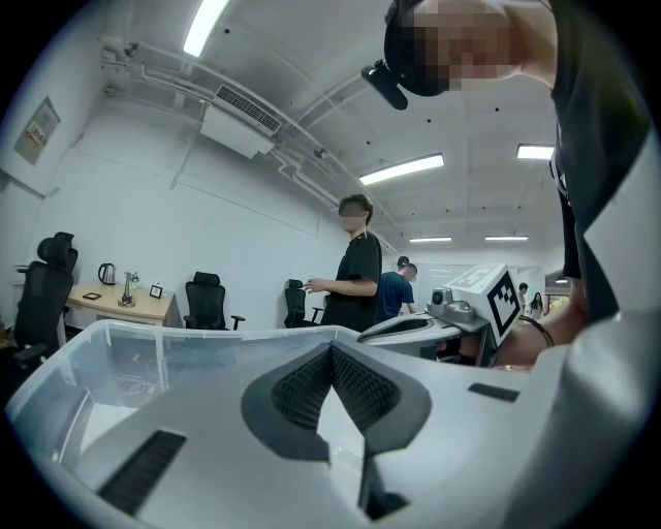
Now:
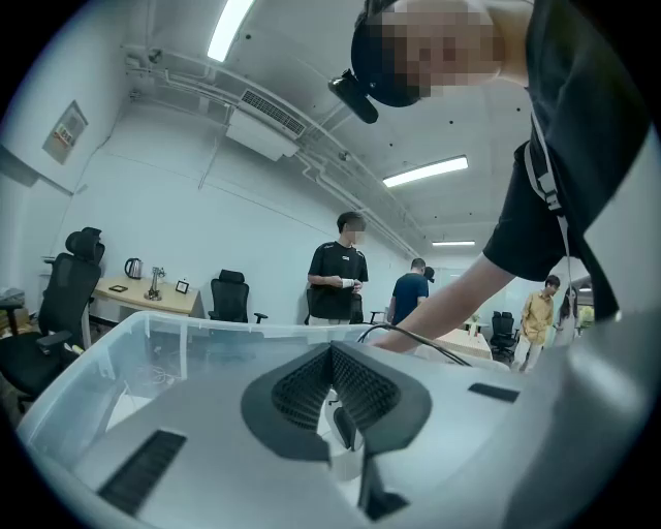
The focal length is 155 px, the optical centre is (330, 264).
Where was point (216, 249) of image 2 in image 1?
[190, 251]
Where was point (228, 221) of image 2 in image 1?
[202, 221]
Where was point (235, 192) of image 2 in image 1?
[209, 191]
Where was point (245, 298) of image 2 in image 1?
[221, 300]
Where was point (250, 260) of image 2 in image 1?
[225, 262]
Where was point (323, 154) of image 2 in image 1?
[299, 151]
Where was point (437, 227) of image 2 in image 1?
[414, 224]
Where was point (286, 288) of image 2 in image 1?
[264, 289]
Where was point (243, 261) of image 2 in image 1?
[218, 263]
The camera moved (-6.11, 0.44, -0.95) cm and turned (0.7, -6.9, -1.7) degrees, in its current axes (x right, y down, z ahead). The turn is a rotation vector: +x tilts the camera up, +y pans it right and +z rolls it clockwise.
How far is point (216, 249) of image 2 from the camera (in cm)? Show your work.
Same point in image 1: (190, 251)
Lens distortion: too large to triangulate
Estimated depth ≈ 182.2 cm
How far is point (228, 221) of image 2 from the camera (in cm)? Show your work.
Same point in image 1: (202, 221)
Lens distortion: too large to triangulate
Estimated depth ≈ 192.2 cm
